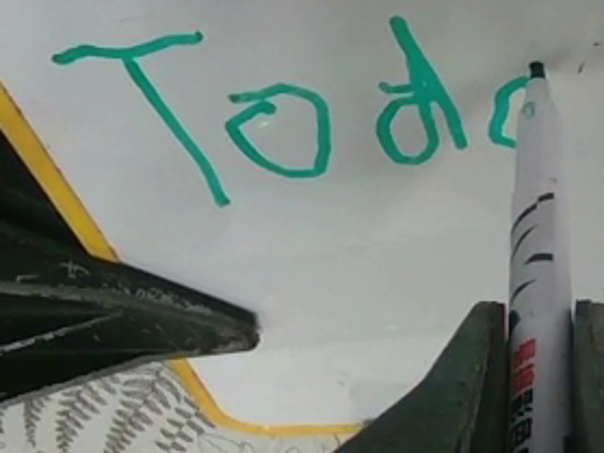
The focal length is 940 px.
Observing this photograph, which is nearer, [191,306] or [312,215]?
[312,215]

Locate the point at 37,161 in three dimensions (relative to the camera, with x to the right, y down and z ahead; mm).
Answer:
(-56, -14, 226)

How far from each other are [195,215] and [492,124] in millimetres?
79

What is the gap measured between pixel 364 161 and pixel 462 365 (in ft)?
0.329

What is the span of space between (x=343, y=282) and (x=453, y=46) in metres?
0.095

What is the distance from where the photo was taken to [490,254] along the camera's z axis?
23.4cm

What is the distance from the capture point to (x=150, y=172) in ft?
0.735

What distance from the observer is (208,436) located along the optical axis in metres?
0.379

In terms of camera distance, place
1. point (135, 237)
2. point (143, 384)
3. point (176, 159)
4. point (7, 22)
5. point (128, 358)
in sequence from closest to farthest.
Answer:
point (7, 22)
point (176, 159)
point (135, 237)
point (128, 358)
point (143, 384)

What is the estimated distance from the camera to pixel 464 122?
0.634 ft

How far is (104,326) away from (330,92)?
109 millimetres

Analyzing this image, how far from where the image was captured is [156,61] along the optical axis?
19.4 cm

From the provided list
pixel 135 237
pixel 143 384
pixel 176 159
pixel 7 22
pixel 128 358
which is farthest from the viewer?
pixel 143 384

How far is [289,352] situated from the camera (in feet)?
0.963

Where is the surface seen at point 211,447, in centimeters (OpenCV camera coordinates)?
(-3.2, 8.4, 38.0)

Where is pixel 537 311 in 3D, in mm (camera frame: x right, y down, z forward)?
(34, 12, 133)

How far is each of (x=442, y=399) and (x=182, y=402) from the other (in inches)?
11.30

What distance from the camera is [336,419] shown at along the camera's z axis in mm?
332

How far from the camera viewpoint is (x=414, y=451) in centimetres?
8.9

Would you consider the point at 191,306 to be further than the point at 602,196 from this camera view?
Yes

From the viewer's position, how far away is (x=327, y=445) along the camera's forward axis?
368 millimetres

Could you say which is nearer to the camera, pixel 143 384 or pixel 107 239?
pixel 107 239
